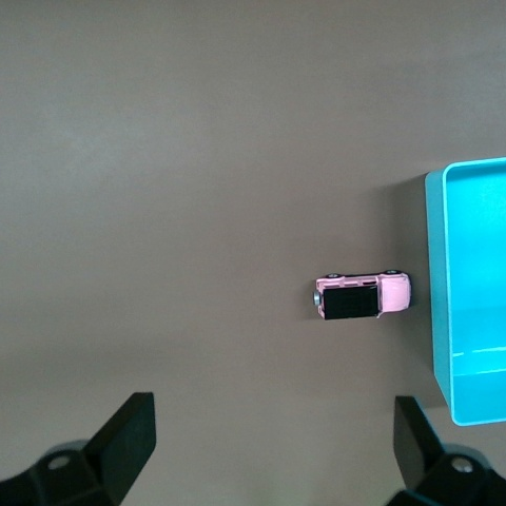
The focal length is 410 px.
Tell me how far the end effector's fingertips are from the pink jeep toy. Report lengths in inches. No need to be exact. 15
